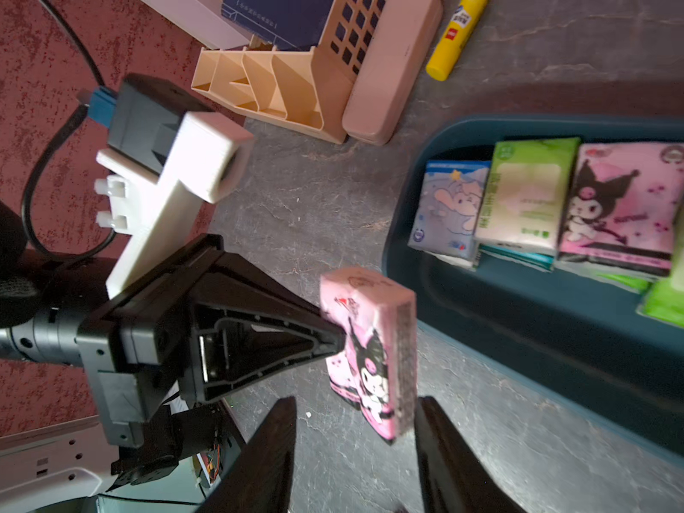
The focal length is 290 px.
Is `depth(the blue pocket tissue pack near (x=454, y=178)) - depth(the pink pack near (x=371, y=372))` positive or negative?
=> positive
Which statement about distance from the camera is false: the pink pack near (x=371, y=372) is nearer or the blue pocket tissue pack near (x=454, y=178) is nearer?
=> the blue pocket tissue pack is nearer
